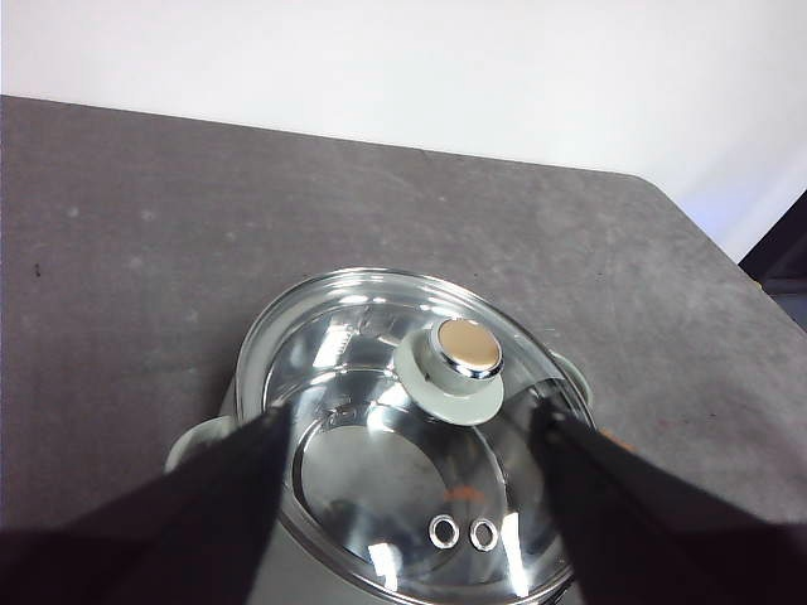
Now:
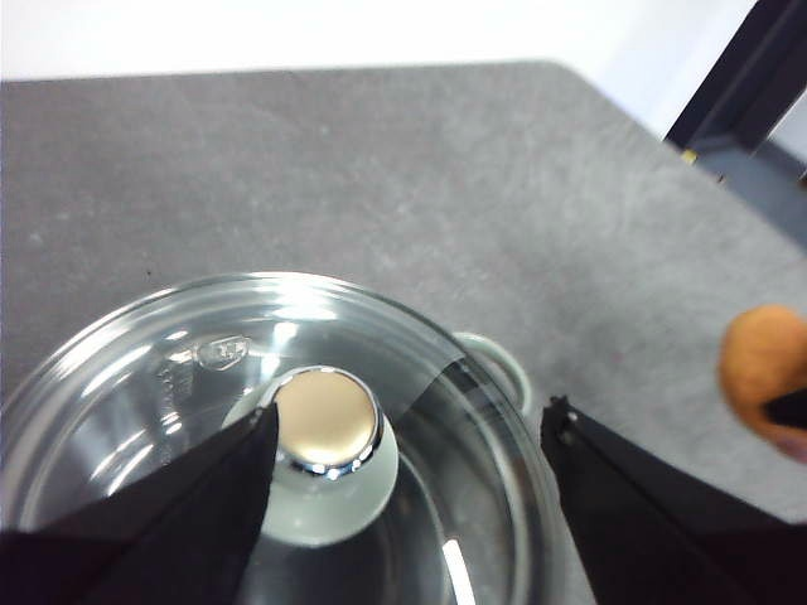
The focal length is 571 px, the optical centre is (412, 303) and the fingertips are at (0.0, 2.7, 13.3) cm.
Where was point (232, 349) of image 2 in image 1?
[388, 326]
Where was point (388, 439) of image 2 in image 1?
[499, 379]
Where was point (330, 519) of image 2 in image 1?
[455, 410]
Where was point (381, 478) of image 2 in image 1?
[487, 402]
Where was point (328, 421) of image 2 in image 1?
[468, 350]
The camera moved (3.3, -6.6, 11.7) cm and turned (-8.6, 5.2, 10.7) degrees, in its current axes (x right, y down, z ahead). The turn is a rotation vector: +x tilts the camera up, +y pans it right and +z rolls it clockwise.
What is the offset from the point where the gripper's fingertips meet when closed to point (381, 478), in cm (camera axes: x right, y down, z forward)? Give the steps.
Match in image 1: (487, 402)
Lens distortion: small
Without the rotation = (487, 402) rotated by (8.6, -5.2, -10.7) degrees = (443, 305)
Shift in y = 305 - 478 = -173 px
Pixels from centre = 305 - 303 = 2 px
Depth = (focal length * move down - pixels from centre * move ahead) / shift = (571 * (-6.6) - 2 * 11.7) / (-173) = (-3768.6 - 23.4) / (-173) = -3792 / (-173) = 21.9 cm
Right of the camera = (x - centre x) * depth / focal length = (381 - 412) * 21.9 / 571 = -1.2 cm
Down from the camera = (y - centre y) * depth / focal length = (478 - 303) * 21.9 / 571 = 6.7 cm
Offset = (right, down, depth) - fingertips = (-1.2, 6.7, 21.9) - (0.0, 2.7, 13.3) = (-1.2, 4.0, 8.6) cm
Would the fingertips close on that exact spot? no
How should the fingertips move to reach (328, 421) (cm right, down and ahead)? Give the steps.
Match in image 1: (468, 350)
Lens distortion: small
Without the rotation = (468, 350) rotated by (8.6, -5.2, -10.7) degrees = (416, 258)
Shift in y = 258 - 421 = -163 px
Pixels from centre = 258 - 303 = -45 px
Depth = (focal length * move down - pixels from centre * move ahead) / shift = (571 * (-6.6) - (-45) * 11.7) / (-163) = (-3768.6 - (-526.5)) / (-163) = -3242.1 / (-163) = 19.9 cm
Right of the camera = (x - centre x) * depth / focal length = (328 - 412) * 19.9 / 571 = -2.9 cm
Down from the camera = (y - centre y) * depth / focal length = (421 - 303) * 19.9 / 571 = 4.1 cm
Offset = (right, down, depth) - fingertips = (-2.9, 4.1, 19.9) - (0.0, 2.7, 13.3) = (-2.9, 1.4, 6.6) cm
Would the fingertips close on that exact spot? no
